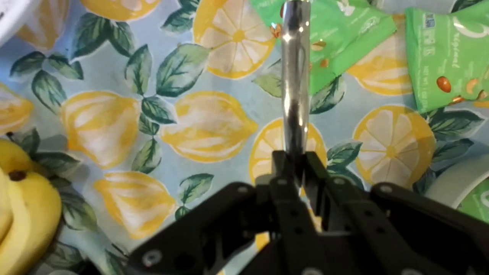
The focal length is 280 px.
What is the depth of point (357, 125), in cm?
25.3
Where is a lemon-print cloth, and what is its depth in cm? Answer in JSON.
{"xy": [206, 125], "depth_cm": 25.8}
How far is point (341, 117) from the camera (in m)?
0.253
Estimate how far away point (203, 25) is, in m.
0.241
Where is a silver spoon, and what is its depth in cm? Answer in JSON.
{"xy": [295, 78], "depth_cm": 16.4}
